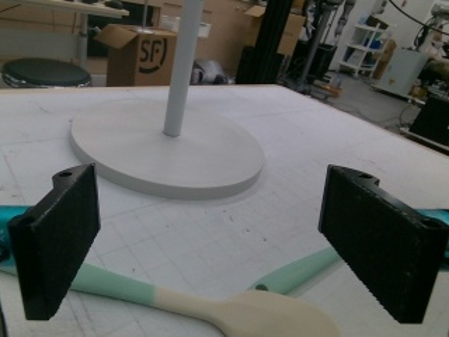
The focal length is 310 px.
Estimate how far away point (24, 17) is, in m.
2.022
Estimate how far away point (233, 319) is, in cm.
16.2
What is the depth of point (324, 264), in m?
0.214
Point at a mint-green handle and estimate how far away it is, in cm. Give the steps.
Position in the image: (286, 278)
Edge pixels: (290, 264), (300, 283)
Size in the image = √((300 - 290)² + (283 - 264)²) = 21 px
Real size ≈ 1.4 cm
Depth = focal length × real size / size in the image = 310 × 1.4 / 21 = 20.7 cm
